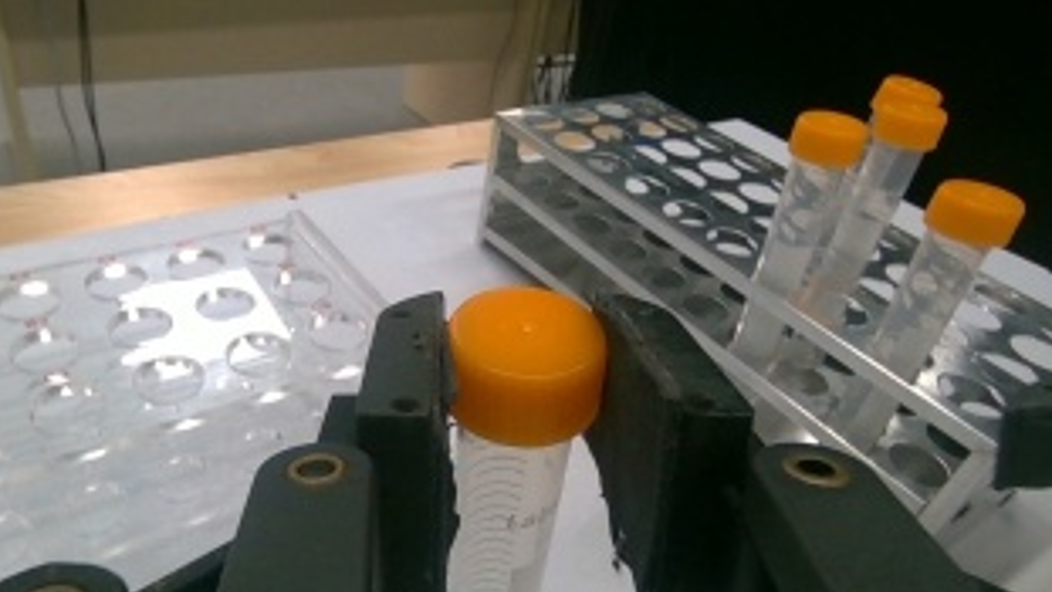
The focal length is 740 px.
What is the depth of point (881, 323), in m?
0.229
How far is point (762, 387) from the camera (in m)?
0.261
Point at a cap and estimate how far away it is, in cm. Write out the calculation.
Pixel: (830, 133)
Edge pixels: (791, 129), (863, 147)
Apparent size = √((863 - 791)² + (147 - 129)²) = 74 px
True size ≈ 2.1 cm
Depth = focal length · true size / apparent size = 740 · 2.1 / 74 = 21.0 cm
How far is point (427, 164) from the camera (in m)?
0.510
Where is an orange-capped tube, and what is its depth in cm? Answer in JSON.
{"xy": [526, 336], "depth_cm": 9.9}
